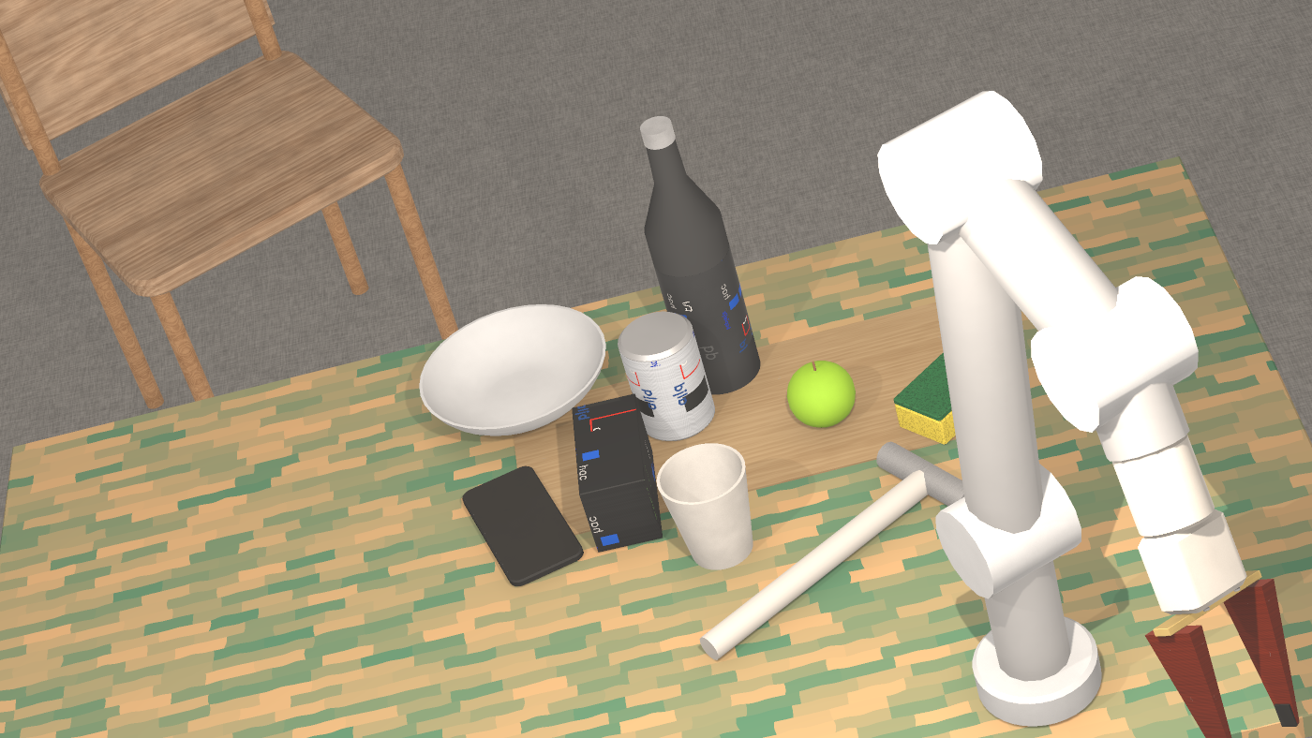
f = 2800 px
> Estimate the camera's range to the hammer at pixel (839,544).
a) 2.53 meters
b) 1.29 meters
a)
> The phone at pixel (522,525) closer than 2 meters to the lens?
a) Yes
b) No
b)
> distance from camera to the cup at pixel (709,503)?
a) 2.51 meters
b) 1.22 meters
a)
> Is the gap between the camera and the can at pixel (666,376) smaller than 4 meters?
a) Yes
b) No
a)
